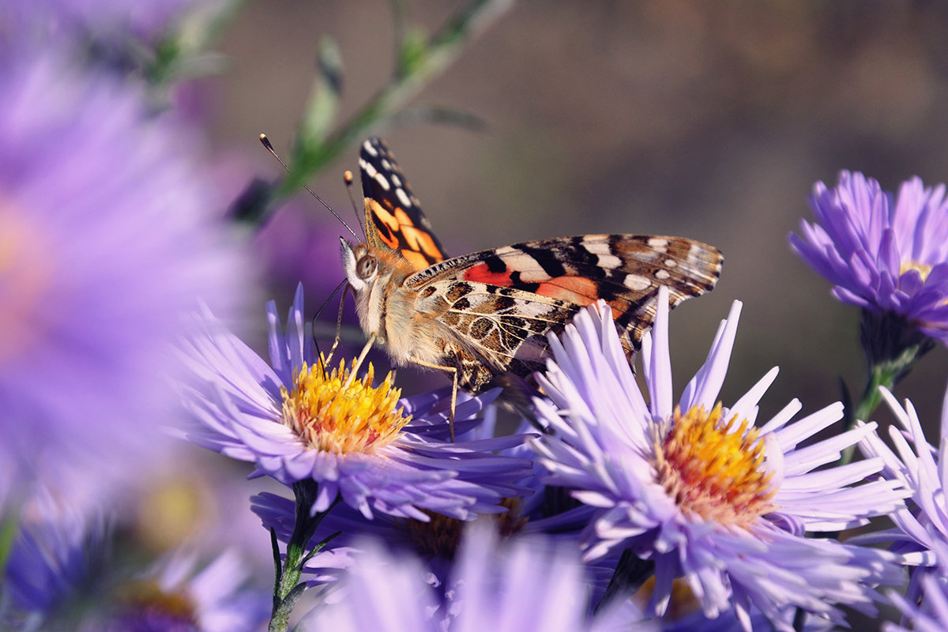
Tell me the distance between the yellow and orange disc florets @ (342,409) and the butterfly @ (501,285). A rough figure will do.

3 centimetres.

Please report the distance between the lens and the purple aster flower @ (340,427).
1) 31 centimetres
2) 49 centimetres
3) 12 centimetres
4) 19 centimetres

3

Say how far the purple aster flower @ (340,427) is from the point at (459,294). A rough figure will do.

3 centimetres.

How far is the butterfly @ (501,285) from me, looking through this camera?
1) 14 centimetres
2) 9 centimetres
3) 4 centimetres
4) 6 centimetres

1

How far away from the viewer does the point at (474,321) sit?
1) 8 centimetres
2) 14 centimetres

2

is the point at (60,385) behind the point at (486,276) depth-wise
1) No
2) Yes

1

